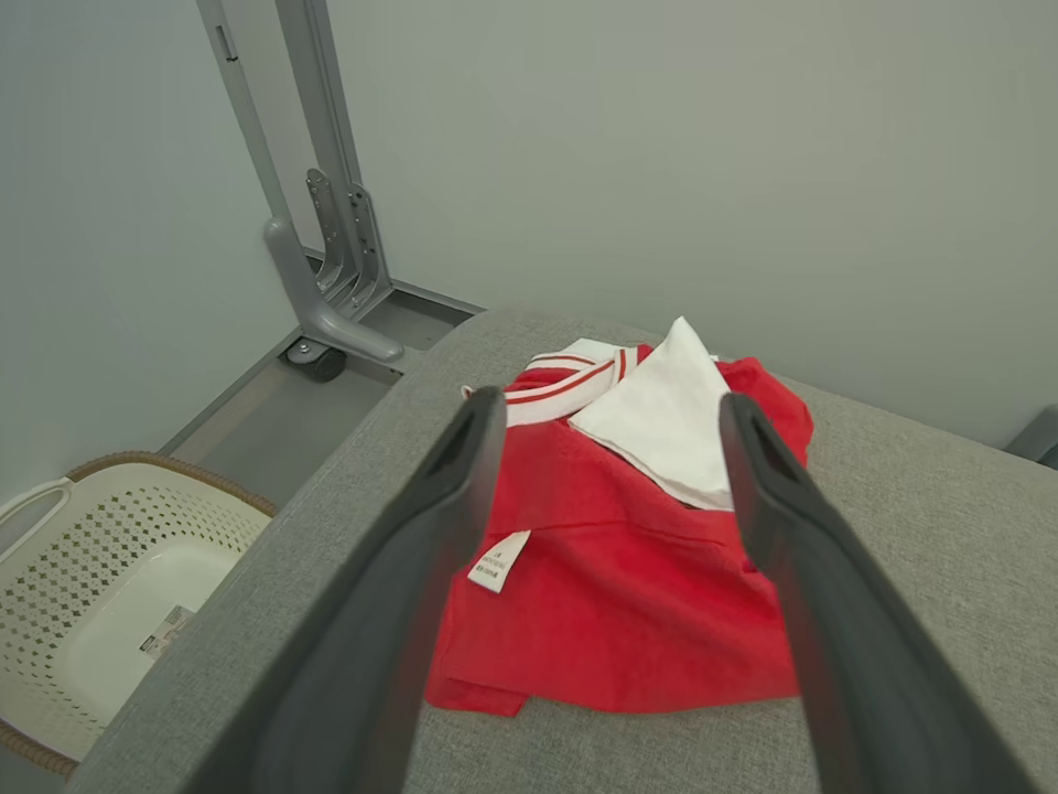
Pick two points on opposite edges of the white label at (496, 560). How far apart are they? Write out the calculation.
Real size ≈ 2.7 cm
Edge pixels: (483, 586), (509, 535)
Apparent size = √((509 - 483)² + (586 - 535)²) = 57 px
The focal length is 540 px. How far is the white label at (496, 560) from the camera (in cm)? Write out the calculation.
Depth = focal length × real size / apparent size = 540 × 2.7 / 57 = 25.6 cm
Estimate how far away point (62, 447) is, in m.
0.482
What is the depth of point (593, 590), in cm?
24.5
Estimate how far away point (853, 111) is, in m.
0.447
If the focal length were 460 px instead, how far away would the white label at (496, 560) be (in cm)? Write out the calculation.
Depth = focal length × real size / apparent size = 460 × 2.7 / 57 = 21.8 cm
